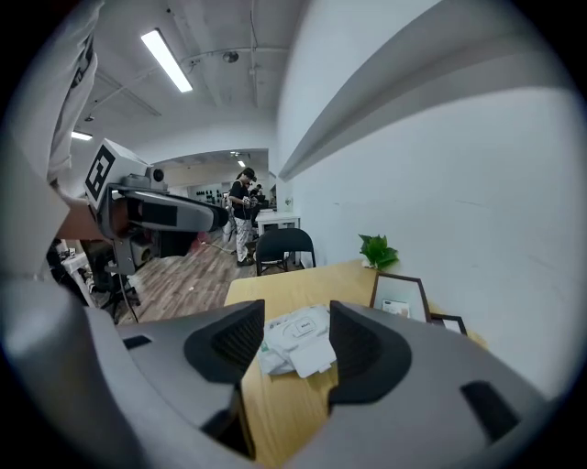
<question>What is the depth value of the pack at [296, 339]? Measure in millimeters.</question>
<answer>236 millimeters</answer>
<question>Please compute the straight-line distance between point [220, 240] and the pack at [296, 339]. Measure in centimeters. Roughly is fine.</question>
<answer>396 centimeters</answer>
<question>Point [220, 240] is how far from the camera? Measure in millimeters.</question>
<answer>3587 millimeters</answer>
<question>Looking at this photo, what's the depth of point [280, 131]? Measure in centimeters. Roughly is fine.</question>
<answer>222 centimeters</answer>
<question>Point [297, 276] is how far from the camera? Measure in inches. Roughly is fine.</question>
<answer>22 inches</answer>
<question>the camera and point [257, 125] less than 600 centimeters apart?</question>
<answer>yes</answer>
